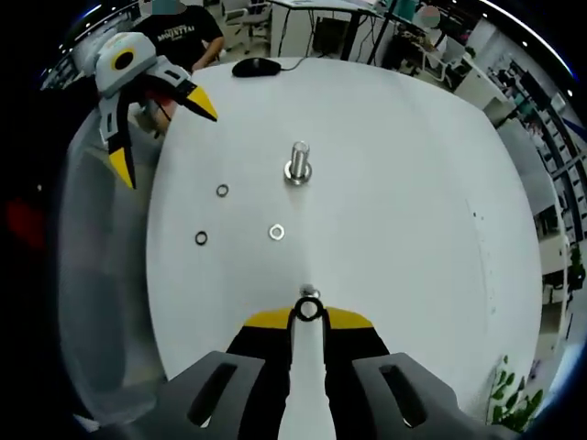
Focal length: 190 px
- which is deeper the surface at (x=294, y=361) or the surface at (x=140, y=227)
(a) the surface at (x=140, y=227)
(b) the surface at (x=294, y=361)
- (a)
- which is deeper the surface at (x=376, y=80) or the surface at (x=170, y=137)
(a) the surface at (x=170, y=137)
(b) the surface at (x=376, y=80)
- (b)
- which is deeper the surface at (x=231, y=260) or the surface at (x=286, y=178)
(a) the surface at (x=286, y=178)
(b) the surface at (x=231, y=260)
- (a)
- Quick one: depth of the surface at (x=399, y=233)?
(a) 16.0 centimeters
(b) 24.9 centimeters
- (b)
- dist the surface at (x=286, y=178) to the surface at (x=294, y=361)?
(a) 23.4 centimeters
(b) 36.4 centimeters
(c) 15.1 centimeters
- (a)
